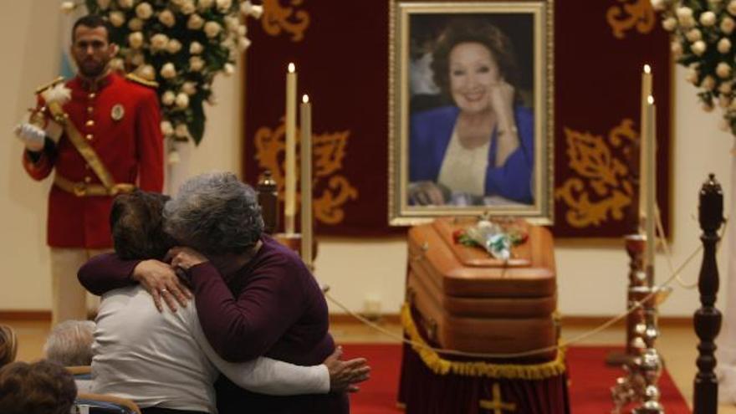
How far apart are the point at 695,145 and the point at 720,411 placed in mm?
4369

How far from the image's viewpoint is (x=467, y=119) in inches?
656

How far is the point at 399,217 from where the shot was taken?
54.7ft

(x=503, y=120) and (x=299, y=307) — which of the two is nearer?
(x=299, y=307)

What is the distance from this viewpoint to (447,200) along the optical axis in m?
16.7

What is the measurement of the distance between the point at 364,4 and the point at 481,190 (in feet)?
4.18

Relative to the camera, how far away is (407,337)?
12284 millimetres

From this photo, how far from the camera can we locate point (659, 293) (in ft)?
34.7

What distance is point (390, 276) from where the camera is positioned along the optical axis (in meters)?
16.8

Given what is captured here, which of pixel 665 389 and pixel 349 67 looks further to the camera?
pixel 349 67

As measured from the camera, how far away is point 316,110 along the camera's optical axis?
16.6 metres

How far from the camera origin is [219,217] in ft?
22.8

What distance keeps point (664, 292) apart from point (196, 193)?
13.1 feet

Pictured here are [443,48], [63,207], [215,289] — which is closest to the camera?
[215,289]

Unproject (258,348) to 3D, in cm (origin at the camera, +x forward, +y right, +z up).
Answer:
(692, -26, -34)

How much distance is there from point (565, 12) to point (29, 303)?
11.7ft

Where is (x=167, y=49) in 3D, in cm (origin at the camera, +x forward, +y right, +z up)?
(1272, -89, 70)

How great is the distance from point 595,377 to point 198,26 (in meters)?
2.73

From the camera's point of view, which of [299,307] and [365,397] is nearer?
[299,307]

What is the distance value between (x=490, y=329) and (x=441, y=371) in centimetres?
25

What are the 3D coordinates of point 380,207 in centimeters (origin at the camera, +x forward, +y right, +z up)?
(1667, 8, 0)

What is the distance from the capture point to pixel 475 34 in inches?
653

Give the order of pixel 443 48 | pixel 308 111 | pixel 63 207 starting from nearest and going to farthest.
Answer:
pixel 308 111 < pixel 63 207 < pixel 443 48
